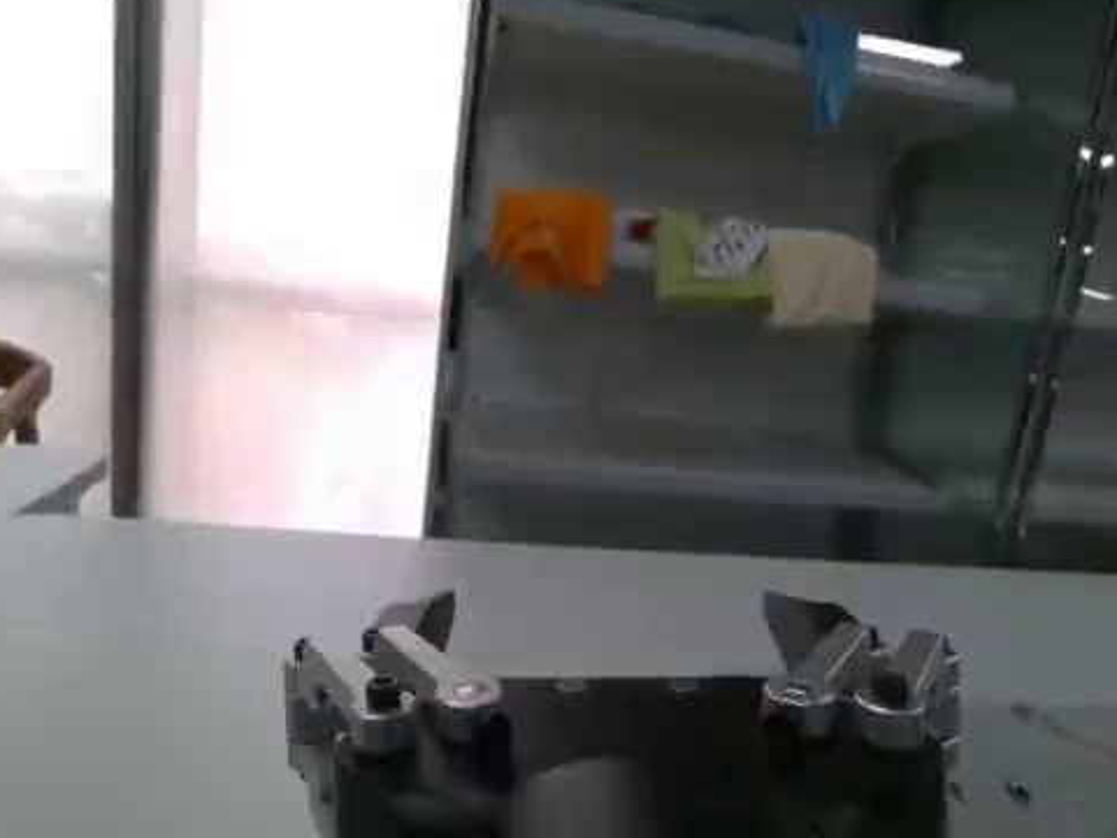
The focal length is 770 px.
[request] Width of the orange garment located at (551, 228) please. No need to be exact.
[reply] 18 cm
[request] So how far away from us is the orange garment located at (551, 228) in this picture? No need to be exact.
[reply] 115 cm
